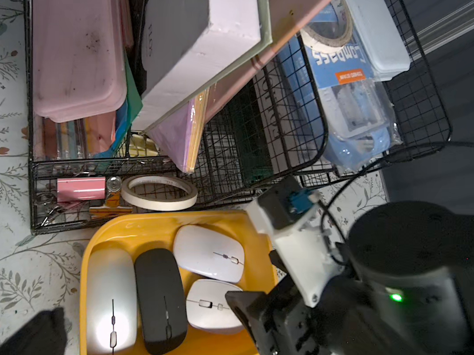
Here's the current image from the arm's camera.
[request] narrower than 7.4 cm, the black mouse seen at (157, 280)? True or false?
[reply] true
